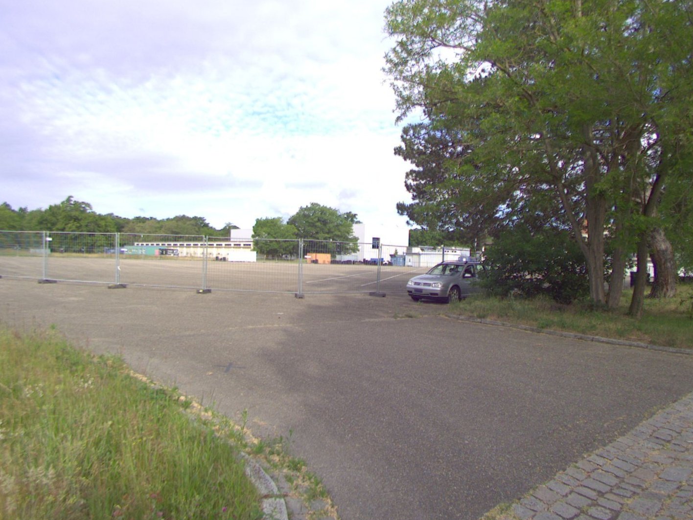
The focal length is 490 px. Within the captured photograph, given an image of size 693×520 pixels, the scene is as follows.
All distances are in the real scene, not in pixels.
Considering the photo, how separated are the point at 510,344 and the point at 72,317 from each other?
8903 mm

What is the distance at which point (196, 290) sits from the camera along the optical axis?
17.0 metres

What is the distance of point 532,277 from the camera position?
1460 cm

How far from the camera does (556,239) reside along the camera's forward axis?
14667mm

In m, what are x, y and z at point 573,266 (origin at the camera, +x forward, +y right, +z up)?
(14.67, 6.74, -0.18)

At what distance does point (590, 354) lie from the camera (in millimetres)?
8374

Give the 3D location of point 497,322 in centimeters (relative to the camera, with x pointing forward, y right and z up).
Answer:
(1204, 372, -148)

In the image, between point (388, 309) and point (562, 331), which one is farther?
point (388, 309)

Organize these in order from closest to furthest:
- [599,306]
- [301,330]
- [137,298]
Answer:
[301,330]
[599,306]
[137,298]

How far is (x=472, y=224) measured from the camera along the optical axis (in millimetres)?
20960

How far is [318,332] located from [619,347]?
18.4 feet

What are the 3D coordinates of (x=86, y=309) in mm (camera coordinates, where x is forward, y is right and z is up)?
(11469, -6244, -1138)

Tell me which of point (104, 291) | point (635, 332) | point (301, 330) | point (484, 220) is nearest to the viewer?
point (301, 330)

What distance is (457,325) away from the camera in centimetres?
1121

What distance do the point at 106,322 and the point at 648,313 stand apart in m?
14.3

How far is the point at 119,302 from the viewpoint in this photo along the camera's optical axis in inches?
514

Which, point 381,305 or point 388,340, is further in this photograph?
point 381,305

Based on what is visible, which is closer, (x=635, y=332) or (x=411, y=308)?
(x=635, y=332)

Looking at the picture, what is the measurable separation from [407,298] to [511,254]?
4.98 meters

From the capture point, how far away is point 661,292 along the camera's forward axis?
59.0 ft

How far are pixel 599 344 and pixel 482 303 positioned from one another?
424 cm

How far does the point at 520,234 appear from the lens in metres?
14.2

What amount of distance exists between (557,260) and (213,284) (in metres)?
14.1
